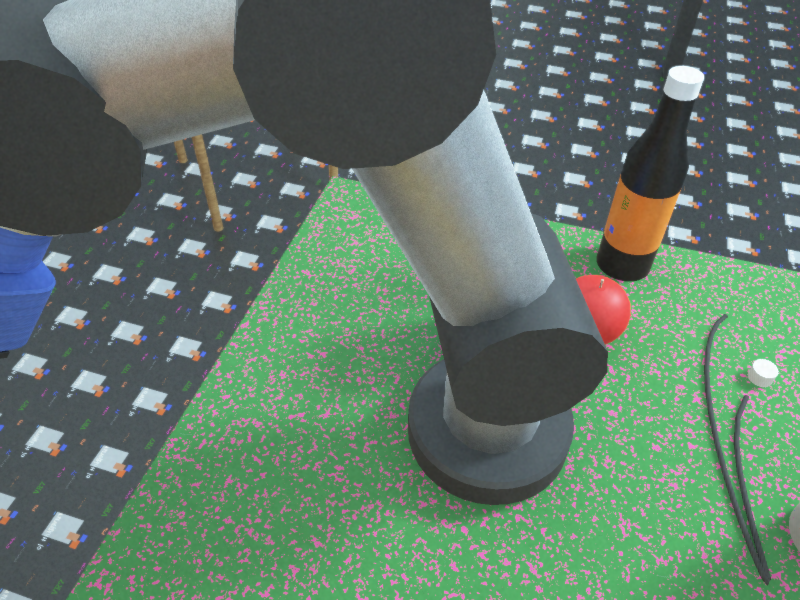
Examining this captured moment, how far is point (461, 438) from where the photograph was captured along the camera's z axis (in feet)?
1.93

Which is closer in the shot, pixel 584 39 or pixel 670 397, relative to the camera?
pixel 670 397

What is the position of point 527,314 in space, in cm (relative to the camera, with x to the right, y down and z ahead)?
(8.2, 0.9, 45.0)

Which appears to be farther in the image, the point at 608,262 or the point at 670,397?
the point at 608,262

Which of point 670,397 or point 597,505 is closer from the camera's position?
point 597,505

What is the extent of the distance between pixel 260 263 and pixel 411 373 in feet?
4.56

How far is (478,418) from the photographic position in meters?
0.51

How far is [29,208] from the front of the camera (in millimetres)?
390

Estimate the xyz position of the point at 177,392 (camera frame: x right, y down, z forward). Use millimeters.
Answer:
(-536, 223, 1694)

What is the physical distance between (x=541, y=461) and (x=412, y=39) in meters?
0.39

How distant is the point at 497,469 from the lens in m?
0.57

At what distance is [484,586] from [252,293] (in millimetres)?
1474

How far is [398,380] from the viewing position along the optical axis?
0.68 m

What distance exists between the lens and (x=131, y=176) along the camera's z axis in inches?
15.14

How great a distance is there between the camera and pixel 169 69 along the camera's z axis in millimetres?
332

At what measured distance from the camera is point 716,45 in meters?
2.91

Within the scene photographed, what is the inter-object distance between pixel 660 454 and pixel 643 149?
284 mm
